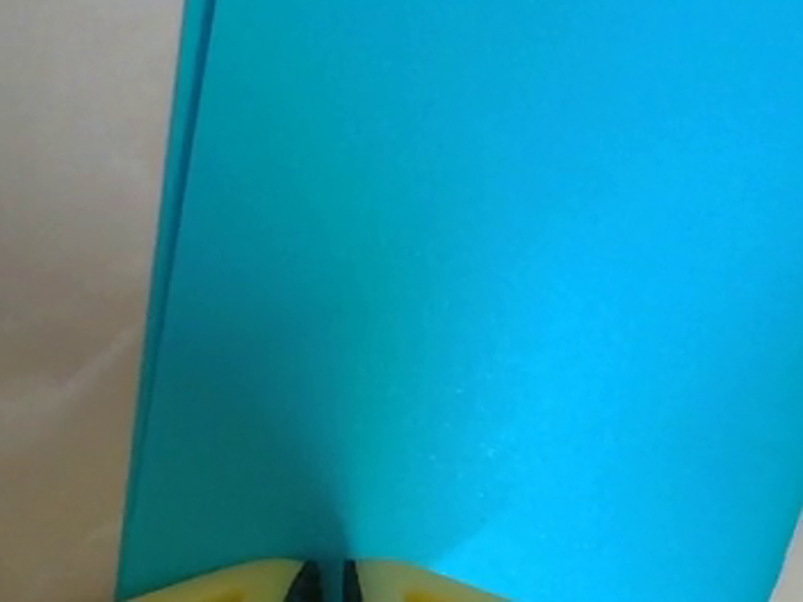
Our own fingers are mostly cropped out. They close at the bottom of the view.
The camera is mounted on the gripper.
> Would the tool's pointing direction hit within 20 millimeters of the sheet at (555, 174)?
No.
> Along the tool's pointing axis, how far past the tip is the sheet at (555, 174)? I need it in millimetres.
15
